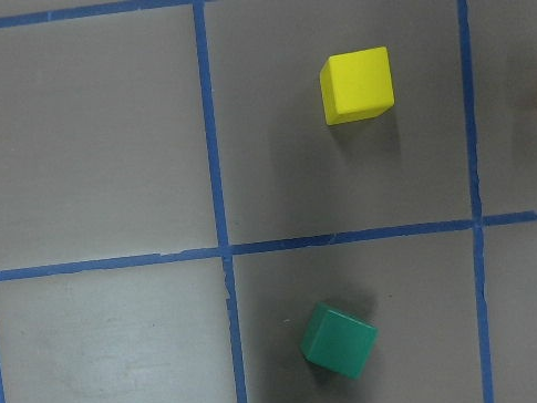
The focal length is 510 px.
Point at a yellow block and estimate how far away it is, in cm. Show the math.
Location: (357, 83)
Opposite edges: (322, 91), (391, 80)
Size in pixels = sqrt((391 - 322)^2 + (91 - 80)^2) = 70 px
Physical size: about 6.0 cm
Distance = focal length * physical size / size in pixels = 510 * 6.0 / 70 = 43.7 cm
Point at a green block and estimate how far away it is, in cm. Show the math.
Location: (337, 343)
Opposite edges: (326, 367), (349, 316)
Size in pixels = sqrt((349 - 326)^2 + (367 - 316)^2) = 56 px
Physical size: about 5.1 cm
Distance = focal length * physical size / size in pixels = 510 * 5.1 / 56 = 46.4 cm
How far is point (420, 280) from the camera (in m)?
0.501
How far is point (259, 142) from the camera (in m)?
0.495
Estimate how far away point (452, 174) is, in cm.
49.3
